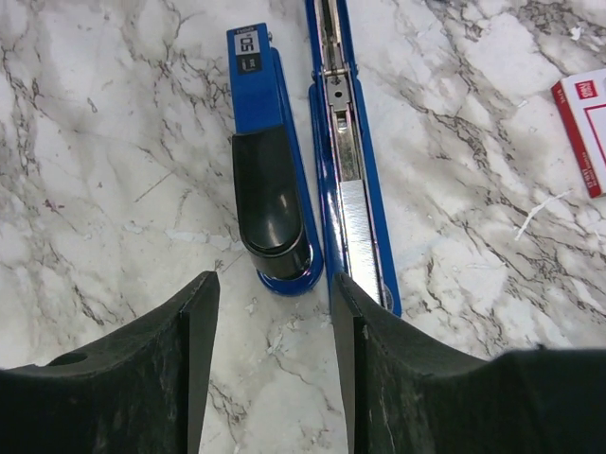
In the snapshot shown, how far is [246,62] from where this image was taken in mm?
215

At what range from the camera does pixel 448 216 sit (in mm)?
228

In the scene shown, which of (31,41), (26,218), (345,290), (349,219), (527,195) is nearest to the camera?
(345,290)

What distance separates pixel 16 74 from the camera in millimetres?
279

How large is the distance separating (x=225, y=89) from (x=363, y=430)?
22.5 centimetres

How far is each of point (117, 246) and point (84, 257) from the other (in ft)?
0.071

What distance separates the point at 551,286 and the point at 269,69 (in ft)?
0.603

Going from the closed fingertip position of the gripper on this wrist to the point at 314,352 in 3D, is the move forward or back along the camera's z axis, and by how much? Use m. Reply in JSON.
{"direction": "forward", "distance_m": 0.068}

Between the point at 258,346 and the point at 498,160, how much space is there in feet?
0.553

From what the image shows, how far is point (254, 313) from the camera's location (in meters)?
0.225

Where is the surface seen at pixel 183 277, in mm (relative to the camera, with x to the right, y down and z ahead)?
(-69, 29, 233)

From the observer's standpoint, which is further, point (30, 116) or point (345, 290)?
point (30, 116)

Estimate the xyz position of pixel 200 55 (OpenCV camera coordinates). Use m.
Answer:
(-0.068, -0.113, 0.268)

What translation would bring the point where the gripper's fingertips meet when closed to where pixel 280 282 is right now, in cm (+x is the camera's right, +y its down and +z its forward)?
(-0.2, 0.9, 6.8)

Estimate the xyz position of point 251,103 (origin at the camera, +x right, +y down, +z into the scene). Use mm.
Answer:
(-25, -60, 200)

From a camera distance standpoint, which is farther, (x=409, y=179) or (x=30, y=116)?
(x=30, y=116)

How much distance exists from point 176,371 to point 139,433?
0.87 inches

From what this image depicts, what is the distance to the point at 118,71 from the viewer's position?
0.271 meters

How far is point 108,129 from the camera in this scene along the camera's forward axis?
0.261 meters

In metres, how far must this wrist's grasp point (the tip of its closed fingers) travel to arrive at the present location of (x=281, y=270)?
0.031

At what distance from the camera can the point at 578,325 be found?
0.209 meters

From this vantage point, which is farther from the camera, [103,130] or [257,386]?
[103,130]

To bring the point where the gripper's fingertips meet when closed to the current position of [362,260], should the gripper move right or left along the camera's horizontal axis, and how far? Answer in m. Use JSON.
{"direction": "right", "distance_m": 0.039}

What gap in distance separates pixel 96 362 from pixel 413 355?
0.056m

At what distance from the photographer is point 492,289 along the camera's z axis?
0.711 feet

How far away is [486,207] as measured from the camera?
0.227 metres

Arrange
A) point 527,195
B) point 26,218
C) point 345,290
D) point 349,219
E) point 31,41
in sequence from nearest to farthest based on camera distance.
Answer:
point 345,290 < point 349,219 < point 527,195 < point 26,218 < point 31,41
